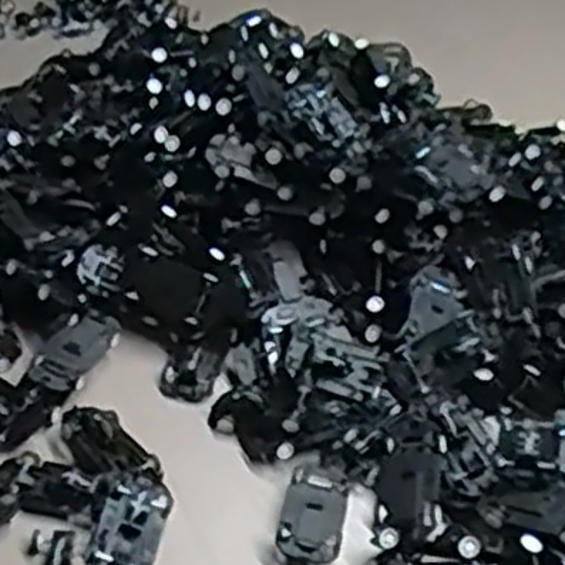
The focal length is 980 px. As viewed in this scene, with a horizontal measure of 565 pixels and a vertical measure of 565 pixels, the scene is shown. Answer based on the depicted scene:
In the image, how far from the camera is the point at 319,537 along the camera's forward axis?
17.95 inches

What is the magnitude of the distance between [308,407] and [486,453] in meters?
0.092

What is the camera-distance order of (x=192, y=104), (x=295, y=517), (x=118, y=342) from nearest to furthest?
(x=295, y=517), (x=118, y=342), (x=192, y=104)

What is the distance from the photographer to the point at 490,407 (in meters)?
0.540

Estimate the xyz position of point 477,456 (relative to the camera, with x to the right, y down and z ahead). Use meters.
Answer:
(0.097, 0.087, 0.491)

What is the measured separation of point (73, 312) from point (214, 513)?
0.490 feet

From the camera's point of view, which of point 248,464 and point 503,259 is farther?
point 503,259

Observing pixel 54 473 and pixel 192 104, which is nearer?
pixel 54 473

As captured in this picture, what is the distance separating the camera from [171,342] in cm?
57.4

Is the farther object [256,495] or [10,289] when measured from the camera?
[10,289]

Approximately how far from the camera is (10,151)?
2.202 feet

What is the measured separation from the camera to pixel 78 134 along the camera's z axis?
63.6 cm

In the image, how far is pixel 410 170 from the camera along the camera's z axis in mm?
559

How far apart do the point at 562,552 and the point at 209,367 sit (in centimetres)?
21.1

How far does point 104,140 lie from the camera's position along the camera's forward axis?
62.1 centimetres

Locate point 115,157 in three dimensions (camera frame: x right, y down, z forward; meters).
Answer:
(-0.104, -0.077, 0.611)

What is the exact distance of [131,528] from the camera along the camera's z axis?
451mm

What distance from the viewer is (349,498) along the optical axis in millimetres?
482

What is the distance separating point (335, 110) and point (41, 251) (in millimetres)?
196

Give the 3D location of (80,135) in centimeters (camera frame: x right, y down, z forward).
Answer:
(-13.0, -9.4, 63.4)

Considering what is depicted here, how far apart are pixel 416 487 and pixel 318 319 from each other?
4.51 inches

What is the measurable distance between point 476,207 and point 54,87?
1.103ft

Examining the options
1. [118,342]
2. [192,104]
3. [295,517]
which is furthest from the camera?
[192,104]
